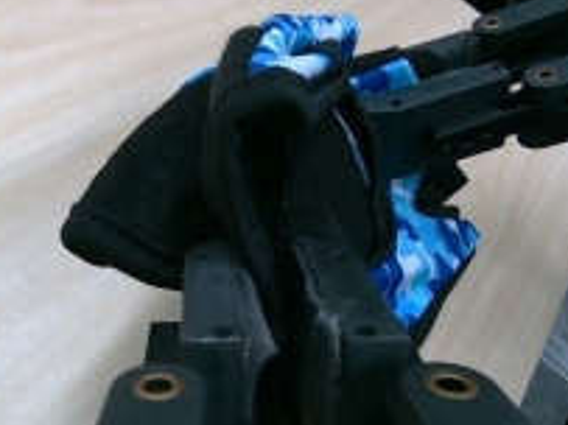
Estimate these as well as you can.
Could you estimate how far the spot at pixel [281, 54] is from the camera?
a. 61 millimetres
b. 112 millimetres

b

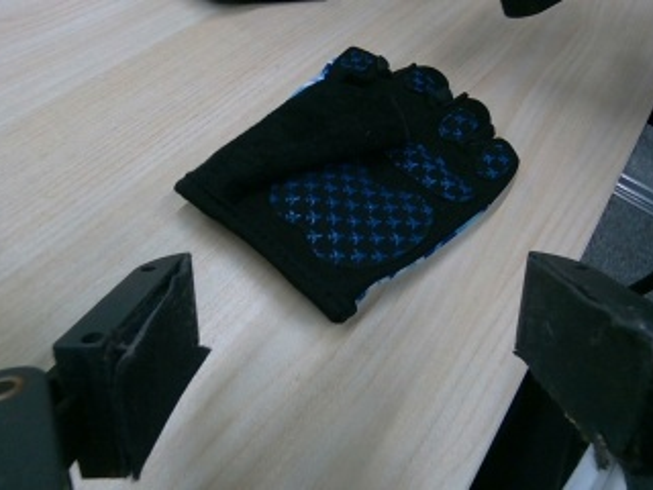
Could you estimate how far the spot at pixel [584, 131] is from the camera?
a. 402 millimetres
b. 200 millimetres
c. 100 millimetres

b

